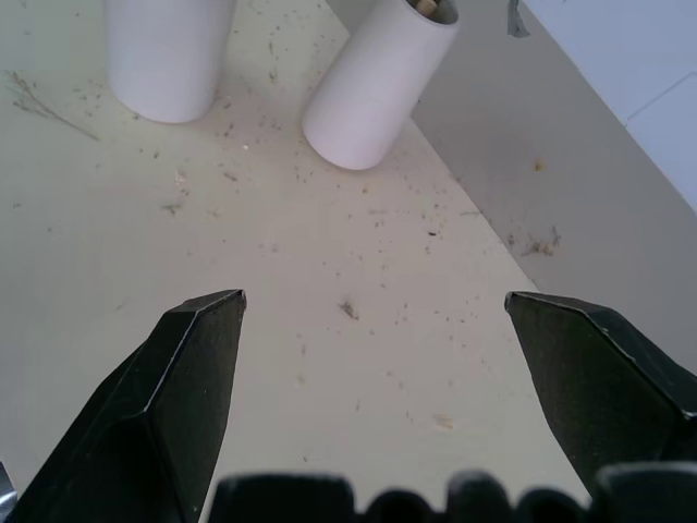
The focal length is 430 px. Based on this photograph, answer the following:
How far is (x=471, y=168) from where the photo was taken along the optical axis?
0.474m

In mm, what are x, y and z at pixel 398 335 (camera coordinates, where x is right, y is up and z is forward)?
(44, -59, 341)

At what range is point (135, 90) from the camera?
0.985 feet

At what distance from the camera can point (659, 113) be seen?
603 millimetres

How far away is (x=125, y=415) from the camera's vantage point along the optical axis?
0.188 ft

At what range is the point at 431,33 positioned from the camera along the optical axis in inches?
10.88

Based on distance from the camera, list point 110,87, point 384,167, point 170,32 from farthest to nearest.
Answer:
point 384,167 > point 110,87 > point 170,32

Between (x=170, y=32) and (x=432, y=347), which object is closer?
(x=170, y=32)

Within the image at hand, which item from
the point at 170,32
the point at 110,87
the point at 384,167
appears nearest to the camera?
the point at 170,32

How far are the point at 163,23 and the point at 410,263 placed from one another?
253mm

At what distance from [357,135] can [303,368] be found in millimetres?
187

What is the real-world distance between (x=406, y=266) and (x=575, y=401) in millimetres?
298

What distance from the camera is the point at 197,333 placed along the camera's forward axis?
0.075 metres

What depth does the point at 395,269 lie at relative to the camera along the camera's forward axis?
0.369 meters

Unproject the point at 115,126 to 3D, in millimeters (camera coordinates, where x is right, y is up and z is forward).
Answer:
(-164, 96, 307)

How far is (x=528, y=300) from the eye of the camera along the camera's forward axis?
96 mm

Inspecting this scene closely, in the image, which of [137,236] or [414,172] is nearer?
[137,236]

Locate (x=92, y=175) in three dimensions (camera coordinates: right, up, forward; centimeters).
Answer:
(-16.7, 5.6, 28.4)

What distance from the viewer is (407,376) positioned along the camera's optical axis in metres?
0.329

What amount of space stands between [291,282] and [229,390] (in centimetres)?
22.7

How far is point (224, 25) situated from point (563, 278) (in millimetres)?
410

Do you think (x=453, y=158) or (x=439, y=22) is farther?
(x=453, y=158)

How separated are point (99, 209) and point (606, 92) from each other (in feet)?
2.269
